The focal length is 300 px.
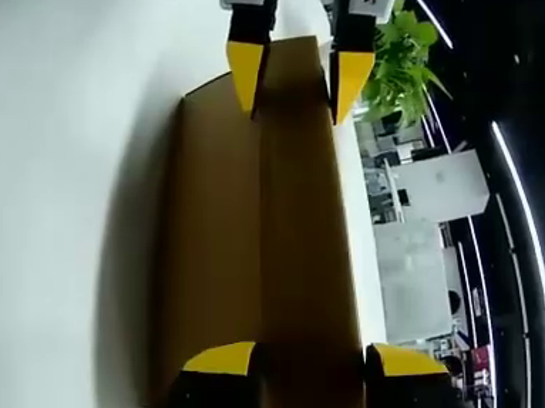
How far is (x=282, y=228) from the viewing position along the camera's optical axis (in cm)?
12.5

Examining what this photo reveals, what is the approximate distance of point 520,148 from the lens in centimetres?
284.4

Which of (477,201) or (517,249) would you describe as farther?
(477,201)

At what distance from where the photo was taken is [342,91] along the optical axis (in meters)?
0.162

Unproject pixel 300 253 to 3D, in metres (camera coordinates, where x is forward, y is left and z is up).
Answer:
(0.118, -0.011, -0.020)

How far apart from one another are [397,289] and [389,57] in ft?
2.577

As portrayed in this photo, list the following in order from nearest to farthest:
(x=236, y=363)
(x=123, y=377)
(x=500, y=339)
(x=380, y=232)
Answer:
1. (x=236, y=363)
2. (x=123, y=377)
3. (x=380, y=232)
4. (x=500, y=339)

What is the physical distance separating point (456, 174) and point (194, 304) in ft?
19.679

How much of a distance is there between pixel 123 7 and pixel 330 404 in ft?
0.994

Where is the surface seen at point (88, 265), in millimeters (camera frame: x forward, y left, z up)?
(144, 105, -33)

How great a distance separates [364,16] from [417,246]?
3.519 ft

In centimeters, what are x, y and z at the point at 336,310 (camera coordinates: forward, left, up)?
(10.5, -2.3, -4.0)

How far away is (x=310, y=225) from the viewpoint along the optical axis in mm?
122

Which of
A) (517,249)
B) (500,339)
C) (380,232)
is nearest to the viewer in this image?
(380,232)

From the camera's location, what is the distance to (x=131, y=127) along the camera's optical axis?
7.68 inches

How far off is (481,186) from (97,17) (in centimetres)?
610.8

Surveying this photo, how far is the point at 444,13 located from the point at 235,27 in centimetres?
547.2

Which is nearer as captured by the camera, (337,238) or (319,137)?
(337,238)

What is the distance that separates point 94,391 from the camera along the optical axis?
11.8cm

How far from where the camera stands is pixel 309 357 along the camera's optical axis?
0.100 metres

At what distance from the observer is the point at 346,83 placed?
159 mm

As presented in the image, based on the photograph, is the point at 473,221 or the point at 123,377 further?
the point at 473,221

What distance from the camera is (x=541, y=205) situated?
2.523 m
